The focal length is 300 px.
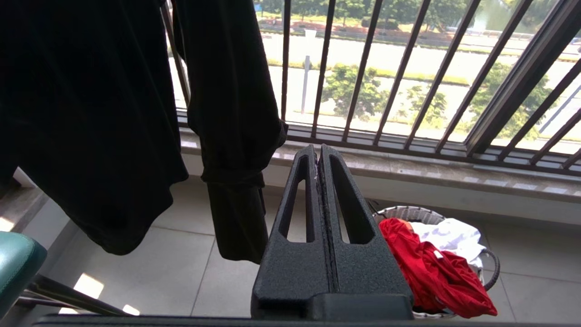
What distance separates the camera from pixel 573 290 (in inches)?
46.85

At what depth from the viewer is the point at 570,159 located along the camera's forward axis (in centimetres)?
115.6

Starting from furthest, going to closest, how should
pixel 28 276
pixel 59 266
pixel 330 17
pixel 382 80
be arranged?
pixel 59 266 → pixel 382 80 → pixel 330 17 → pixel 28 276

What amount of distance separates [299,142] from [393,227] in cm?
52.8

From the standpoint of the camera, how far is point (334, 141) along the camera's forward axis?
121.9 cm

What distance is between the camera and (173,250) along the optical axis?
124.4 centimetres

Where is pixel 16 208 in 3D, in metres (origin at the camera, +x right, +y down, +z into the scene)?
(-0.959, 0.148, 1.040)

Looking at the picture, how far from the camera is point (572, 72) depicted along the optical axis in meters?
0.915

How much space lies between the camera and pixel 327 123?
4.014ft

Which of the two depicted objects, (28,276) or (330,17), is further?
(330,17)

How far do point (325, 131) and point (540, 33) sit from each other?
0.745m

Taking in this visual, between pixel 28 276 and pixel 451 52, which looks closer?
pixel 28 276

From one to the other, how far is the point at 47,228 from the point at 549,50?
1.839m

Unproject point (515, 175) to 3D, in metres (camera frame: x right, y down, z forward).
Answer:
(0.951, 0.036, 1.212)

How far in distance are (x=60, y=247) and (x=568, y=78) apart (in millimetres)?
1959

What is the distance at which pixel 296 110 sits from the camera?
3.898 ft

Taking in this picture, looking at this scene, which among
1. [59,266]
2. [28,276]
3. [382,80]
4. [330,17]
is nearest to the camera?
[28,276]

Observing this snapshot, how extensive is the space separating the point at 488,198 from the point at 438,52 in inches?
27.83

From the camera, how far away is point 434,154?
120.4 centimetres

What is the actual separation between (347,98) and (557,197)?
954 millimetres

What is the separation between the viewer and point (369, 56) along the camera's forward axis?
965mm

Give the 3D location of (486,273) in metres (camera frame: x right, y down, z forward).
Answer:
(0.588, 0.316, 0.859)

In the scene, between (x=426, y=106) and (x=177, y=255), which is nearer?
(x=426, y=106)
